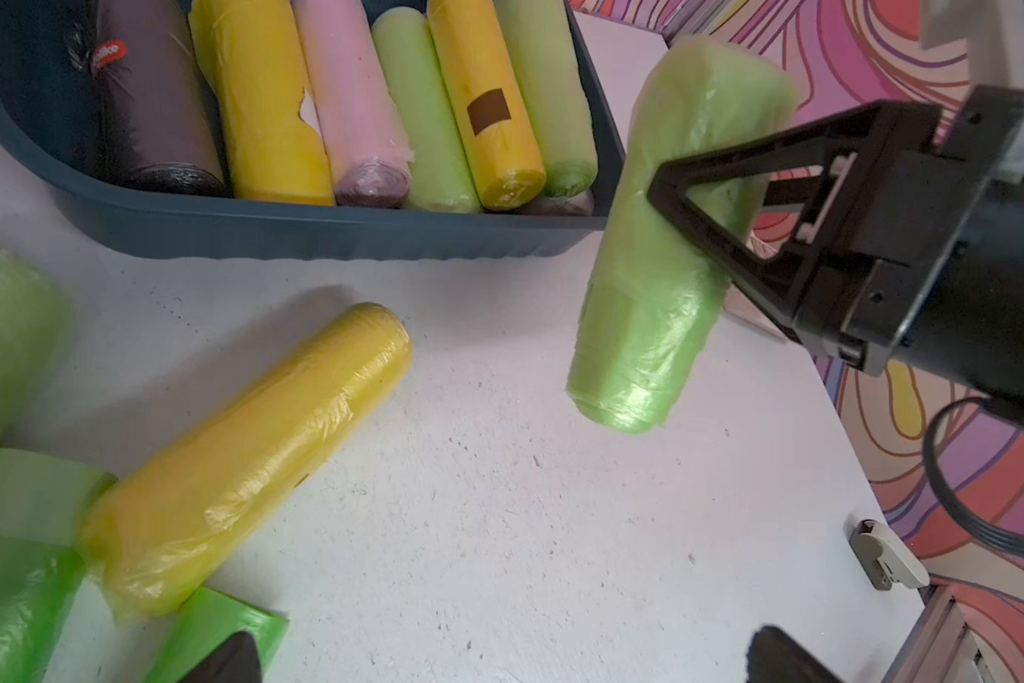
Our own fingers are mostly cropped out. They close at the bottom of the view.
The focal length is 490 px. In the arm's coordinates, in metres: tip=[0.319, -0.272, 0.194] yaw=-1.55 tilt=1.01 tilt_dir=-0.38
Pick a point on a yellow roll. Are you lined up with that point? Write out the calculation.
Yellow roll: pixel (257, 461)
Going straight down, the gripper lands at: (302, 635)
Offset right in the picture ≈ -0.038 m
Offset up in the picture ≈ 0.063 m
Picture right, in the arm's axes = (cos(yaw), sin(yaw)) = (cos(-1.55), sin(-1.55)) = (0.021, -1.000)
Picture up, in the arm's axes = (-sin(yaw), cos(yaw)) = (1.000, 0.021)
Move = offset right × picture right + offset up × picture up = -0.038 × (0.021, -1.000) + 0.063 × (1.000, 0.021) = (0.062, 0.039) m
Target = tip + move = (0.319, -0.272) + (0.062, 0.039) = (0.381, -0.233) m
Distance to move = √(0.062² + 0.039²) = 0.073 m
Lined up (within 0.02 m)? 0.073 ≥ 0.02, so no
